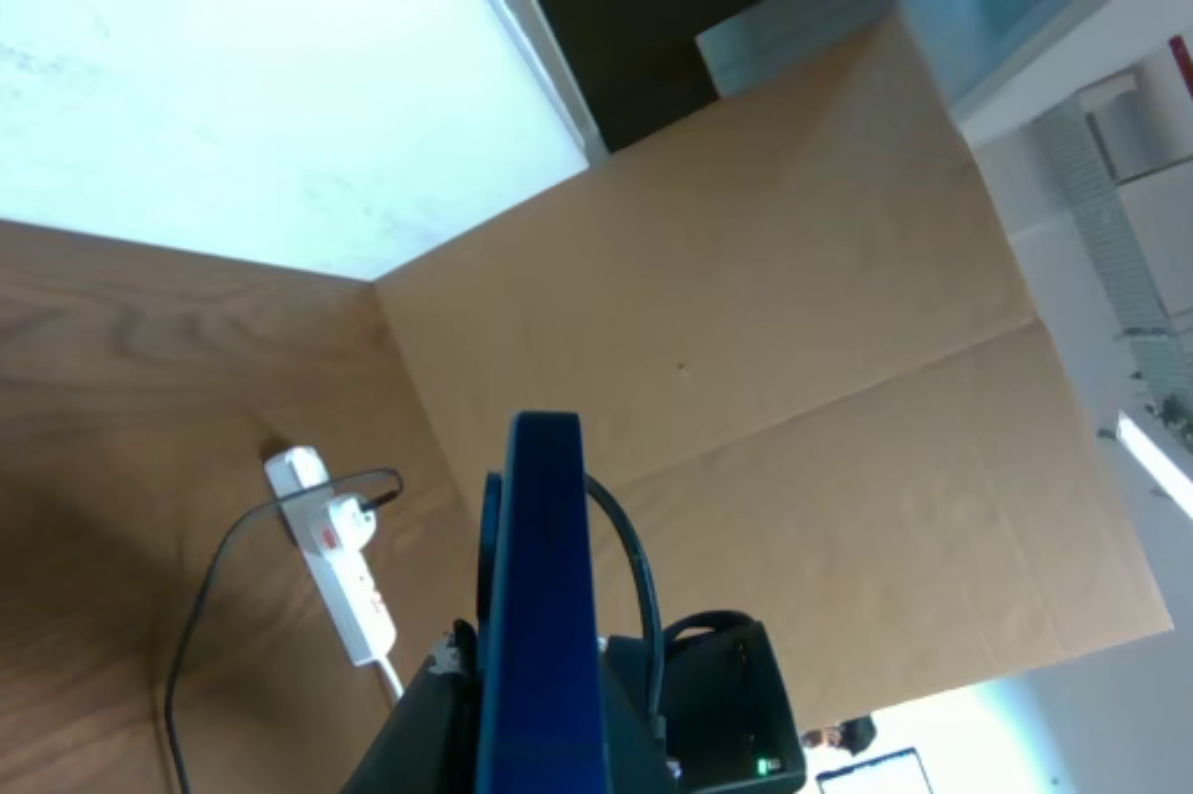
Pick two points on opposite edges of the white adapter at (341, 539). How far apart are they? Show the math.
True span ≈ 20.3 cm
Endpoints: (299, 449), (391, 647)
Span in the image = √((391 − 299)² + (647 − 449)²) = 218 px
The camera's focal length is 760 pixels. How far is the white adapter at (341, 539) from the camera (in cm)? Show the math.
Distance = focal length × true span / span in the image = 760 × 20.3 / 218 = 70.8 cm
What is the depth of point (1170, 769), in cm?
327.2
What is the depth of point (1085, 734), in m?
3.34
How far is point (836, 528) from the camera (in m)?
0.97
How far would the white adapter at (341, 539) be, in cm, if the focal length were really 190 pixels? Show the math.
Distance = focal length × true span / span in the image = 190 × 20.3 / 218 = 17.7 cm
